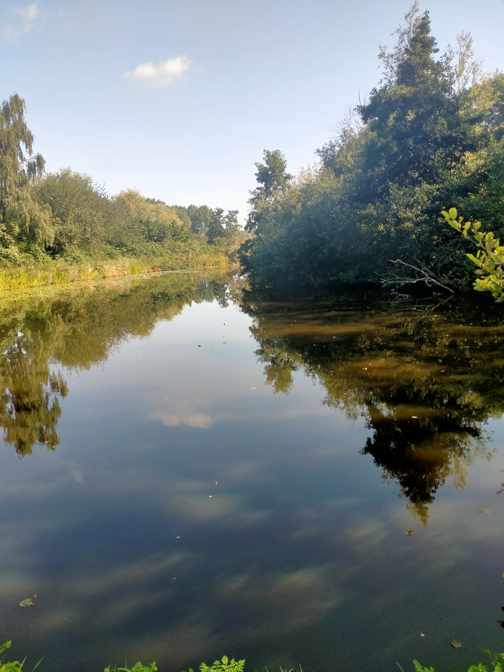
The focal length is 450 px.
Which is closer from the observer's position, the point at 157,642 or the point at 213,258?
the point at 157,642

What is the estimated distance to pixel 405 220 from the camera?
1739 cm

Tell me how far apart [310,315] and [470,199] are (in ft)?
22.3

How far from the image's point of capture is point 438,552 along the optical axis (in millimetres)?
3207

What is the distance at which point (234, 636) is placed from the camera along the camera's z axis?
2607 millimetres

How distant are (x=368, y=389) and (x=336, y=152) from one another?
28854 mm

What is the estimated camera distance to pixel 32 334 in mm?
13188

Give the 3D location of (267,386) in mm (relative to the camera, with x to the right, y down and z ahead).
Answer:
(265, 831, 7523)

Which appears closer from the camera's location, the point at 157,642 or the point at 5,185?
the point at 157,642

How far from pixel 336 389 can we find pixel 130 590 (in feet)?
15.1

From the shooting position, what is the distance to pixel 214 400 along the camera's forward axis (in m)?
6.86

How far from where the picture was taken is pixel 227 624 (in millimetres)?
2695

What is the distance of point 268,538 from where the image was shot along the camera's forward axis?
136 inches

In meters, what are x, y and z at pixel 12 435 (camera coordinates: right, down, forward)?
(-3.10, 1.29, 5.88)

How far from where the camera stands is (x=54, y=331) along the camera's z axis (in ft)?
44.3

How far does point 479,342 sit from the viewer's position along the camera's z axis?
30.3 feet

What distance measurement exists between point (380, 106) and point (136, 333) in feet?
48.1

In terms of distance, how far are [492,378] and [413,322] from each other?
5.49 meters

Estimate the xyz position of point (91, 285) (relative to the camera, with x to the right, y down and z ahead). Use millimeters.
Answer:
(-11064, -3490, 31281)

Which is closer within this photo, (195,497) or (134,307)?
(195,497)

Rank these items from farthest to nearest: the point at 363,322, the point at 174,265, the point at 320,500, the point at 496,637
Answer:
the point at 174,265, the point at 363,322, the point at 320,500, the point at 496,637

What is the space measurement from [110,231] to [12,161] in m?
16.2

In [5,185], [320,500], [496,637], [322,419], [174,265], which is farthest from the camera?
[174,265]
